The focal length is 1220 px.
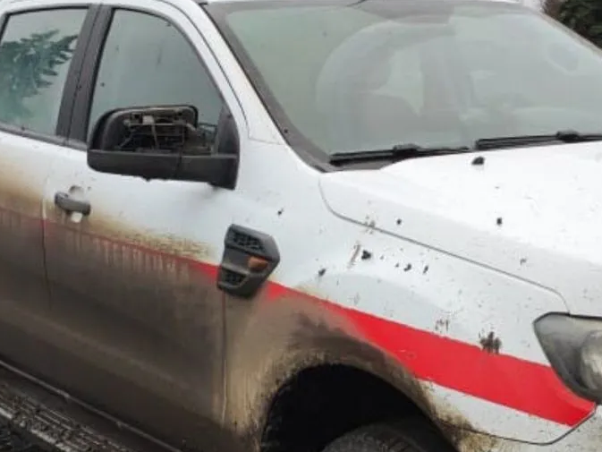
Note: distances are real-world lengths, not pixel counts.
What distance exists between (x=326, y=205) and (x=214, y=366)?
0.62m

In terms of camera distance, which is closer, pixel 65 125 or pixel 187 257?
pixel 187 257

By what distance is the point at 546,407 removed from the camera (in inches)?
94.4

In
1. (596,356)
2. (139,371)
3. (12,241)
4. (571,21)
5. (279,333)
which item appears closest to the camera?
(596,356)

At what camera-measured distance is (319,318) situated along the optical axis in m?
2.94

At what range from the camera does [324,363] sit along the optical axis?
2.95m

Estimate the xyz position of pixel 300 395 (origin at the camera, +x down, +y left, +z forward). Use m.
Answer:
(0.44, 0.00, 3.13)

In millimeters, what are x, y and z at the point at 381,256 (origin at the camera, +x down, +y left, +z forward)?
(71, -187, 2830)

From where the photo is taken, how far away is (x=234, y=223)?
3.28m

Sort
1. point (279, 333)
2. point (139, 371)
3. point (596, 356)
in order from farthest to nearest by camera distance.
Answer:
point (139, 371) → point (279, 333) → point (596, 356)

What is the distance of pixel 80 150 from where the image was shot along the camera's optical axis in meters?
4.10

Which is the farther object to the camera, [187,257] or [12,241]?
[12,241]

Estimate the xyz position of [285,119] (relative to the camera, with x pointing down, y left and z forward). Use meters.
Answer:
(-0.29, 0.04, 3.39)

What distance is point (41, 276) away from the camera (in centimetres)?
420

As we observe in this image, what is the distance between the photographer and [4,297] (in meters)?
4.50

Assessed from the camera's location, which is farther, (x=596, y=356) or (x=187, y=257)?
(x=187, y=257)

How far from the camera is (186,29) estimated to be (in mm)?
3778

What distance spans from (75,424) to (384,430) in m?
1.74

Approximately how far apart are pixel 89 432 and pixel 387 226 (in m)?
1.76

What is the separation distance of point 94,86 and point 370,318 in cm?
179

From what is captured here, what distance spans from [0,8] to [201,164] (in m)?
2.10

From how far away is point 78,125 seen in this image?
13.8 feet

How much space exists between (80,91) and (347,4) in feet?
3.20
